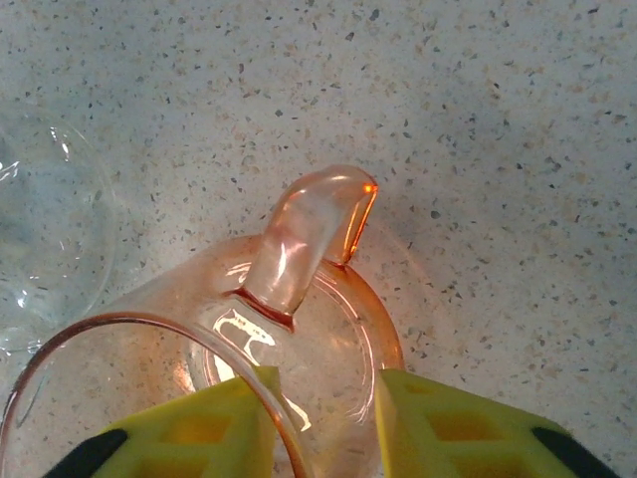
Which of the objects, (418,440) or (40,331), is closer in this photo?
(418,440)

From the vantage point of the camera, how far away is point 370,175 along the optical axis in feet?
0.495

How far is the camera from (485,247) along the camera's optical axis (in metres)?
0.143

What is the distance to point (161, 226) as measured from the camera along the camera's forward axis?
0.569ft

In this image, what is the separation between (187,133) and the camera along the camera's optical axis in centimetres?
16.9

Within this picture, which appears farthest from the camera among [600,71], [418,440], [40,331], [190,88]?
[40,331]

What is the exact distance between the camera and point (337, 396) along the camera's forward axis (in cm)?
15.8

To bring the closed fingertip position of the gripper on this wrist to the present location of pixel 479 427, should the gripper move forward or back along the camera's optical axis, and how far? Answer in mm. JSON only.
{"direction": "back", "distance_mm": 25}

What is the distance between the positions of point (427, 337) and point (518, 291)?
0.037 m

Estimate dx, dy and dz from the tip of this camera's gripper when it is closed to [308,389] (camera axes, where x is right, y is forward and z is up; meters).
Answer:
(-0.006, 0.067, -0.026)

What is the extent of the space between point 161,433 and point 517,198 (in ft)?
0.434

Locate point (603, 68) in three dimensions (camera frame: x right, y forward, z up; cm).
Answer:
(9.7, 13.2, 6.0)

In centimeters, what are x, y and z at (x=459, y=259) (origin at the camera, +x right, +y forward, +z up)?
(5.2, 14.5, -0.6)

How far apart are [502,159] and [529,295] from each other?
50mm

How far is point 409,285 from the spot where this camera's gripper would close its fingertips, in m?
0.068

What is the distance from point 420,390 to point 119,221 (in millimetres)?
156

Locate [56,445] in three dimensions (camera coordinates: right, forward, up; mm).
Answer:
(-132, 193, -102)

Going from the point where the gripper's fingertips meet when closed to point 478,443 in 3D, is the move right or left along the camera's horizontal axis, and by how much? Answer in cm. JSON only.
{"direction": "right", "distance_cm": 2.3}

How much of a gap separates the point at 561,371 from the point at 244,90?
0.536ft

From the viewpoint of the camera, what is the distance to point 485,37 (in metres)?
0.140

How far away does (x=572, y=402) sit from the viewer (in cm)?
13.8

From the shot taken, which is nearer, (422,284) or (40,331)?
(422,284)

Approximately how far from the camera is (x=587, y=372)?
0.137m

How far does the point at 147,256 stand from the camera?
176 millimetres

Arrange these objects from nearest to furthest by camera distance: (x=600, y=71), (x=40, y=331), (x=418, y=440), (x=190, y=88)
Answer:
(x=418, y=440)
(x=600, y=71)
(x=190, y=88)
(x=40, y=331)

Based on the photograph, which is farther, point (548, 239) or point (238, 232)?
point (238, 232)

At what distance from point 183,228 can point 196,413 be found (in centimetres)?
11.3
